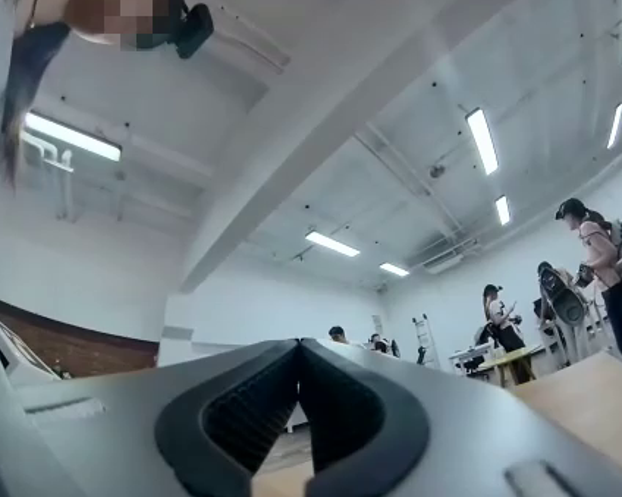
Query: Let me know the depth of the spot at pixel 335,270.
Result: 4509 millimetres
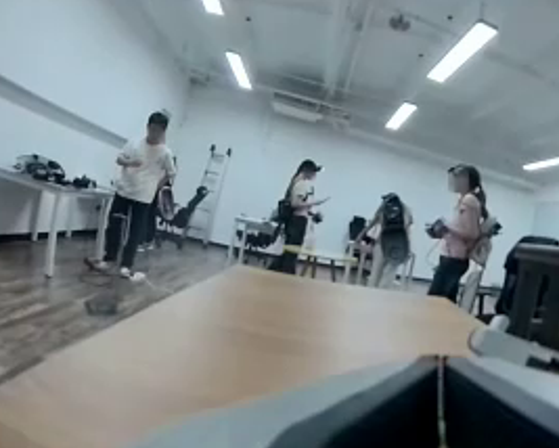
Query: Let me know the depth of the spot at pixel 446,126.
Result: 4423 millimetres
